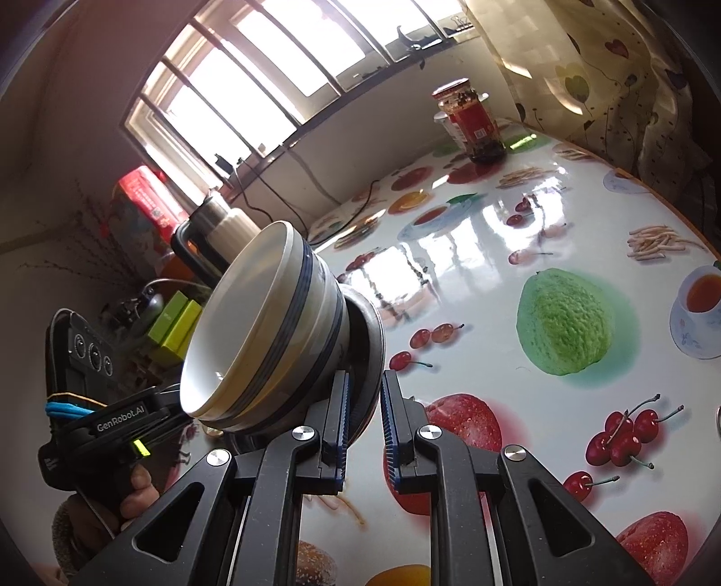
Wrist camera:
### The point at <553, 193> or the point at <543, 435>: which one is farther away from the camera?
point at <553, 193>

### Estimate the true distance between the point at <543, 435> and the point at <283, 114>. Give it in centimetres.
75.5

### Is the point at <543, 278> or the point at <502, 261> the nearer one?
point at <543, 278>

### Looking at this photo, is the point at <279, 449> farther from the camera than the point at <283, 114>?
Nope

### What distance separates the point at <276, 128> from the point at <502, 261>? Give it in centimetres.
64.9

